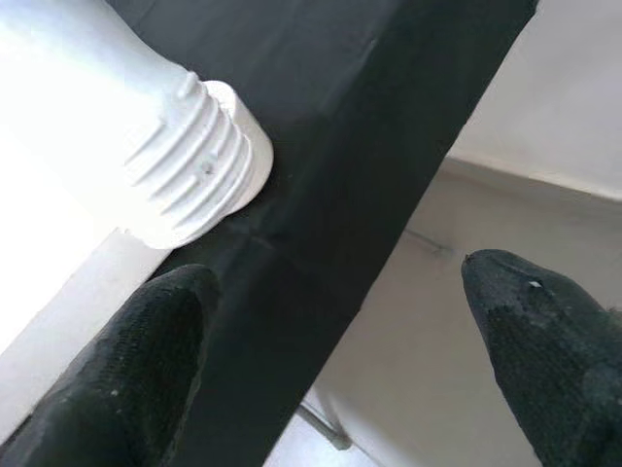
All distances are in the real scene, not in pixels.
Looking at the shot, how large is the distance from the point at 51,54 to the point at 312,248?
12.6 cm

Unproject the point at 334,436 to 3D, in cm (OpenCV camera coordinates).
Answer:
(3.7, 41.9, 80.6)

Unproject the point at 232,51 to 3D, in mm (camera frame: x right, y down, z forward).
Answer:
(-51, -110, 238)

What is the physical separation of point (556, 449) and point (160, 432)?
0.216 ft

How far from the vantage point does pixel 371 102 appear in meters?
0.187

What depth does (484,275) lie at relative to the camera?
8.8cm

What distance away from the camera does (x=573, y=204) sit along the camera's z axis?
81.8cm

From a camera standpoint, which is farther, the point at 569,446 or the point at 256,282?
the point at 256,282

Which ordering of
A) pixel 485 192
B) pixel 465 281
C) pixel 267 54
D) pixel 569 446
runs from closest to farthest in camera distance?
pixel 569 446 < pixel 465 281 < pixel 267 54 < pixel 485 192

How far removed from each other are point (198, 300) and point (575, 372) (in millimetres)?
70

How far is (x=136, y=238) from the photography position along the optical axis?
0.590ft

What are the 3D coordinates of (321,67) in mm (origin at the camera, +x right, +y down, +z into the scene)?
(2, -81, 192)

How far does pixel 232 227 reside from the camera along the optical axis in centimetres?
17.9

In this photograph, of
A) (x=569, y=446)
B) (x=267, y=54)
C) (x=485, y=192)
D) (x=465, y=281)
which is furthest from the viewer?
(x=485, y=192)

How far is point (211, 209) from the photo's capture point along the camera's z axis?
16.6 cm

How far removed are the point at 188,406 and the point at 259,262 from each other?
0.333ft

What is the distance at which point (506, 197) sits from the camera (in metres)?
0.855

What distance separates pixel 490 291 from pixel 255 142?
0.117 meters

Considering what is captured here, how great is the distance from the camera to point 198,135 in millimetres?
150

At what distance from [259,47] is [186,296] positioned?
0.618ft

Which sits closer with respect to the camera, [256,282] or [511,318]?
[511,318]

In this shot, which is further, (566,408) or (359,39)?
(359,39)

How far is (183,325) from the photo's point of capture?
3.04 inches
